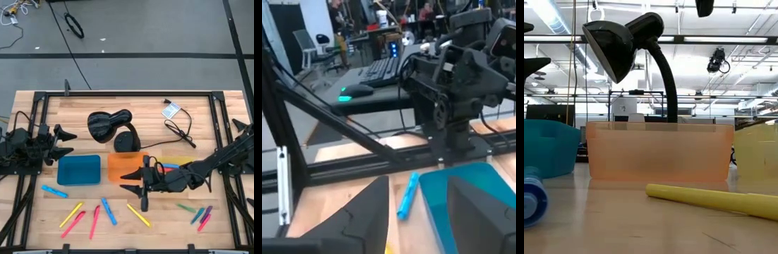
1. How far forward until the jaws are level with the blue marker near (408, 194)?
Measured along the approach axis, the fingertips are short of the blue marker near (408, 194) by 31.4 cm.
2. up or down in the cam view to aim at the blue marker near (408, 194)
To be aimed dead at the blue marker near (408, 194), I should move in my camera view down.
